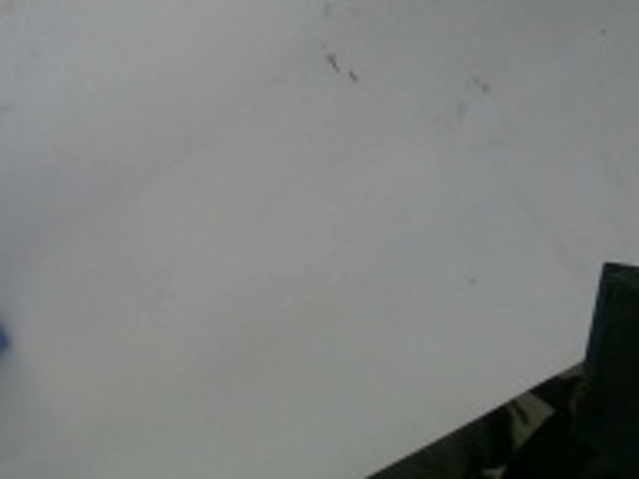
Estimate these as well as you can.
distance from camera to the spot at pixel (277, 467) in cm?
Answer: 33.1 centimeters
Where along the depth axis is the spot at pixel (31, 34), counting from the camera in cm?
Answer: 28.9 centimeters
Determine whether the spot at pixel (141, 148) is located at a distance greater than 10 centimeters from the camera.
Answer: yep
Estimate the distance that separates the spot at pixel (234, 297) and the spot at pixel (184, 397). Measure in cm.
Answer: 5.2 centimeters
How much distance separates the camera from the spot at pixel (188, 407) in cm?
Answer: 32.3 centimeters
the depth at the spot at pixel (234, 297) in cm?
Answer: 31.6 centimeters
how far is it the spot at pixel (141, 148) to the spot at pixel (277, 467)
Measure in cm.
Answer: 15.7 centimeters
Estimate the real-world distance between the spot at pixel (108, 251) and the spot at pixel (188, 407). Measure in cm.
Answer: 8.0 centimeters
